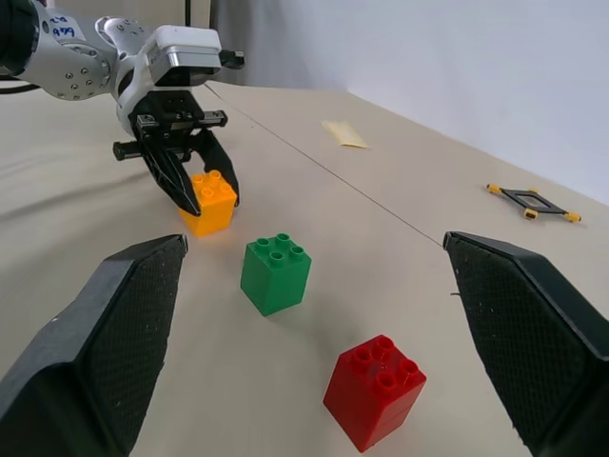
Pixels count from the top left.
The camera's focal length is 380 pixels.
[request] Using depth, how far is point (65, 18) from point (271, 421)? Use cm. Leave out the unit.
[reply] 31.3
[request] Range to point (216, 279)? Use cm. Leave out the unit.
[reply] 26.8
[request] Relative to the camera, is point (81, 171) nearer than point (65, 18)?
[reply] No
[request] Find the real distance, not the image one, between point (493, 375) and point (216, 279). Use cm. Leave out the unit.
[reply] 21.3
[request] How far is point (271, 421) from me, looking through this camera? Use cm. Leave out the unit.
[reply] 18.6
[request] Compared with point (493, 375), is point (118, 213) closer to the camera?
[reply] No
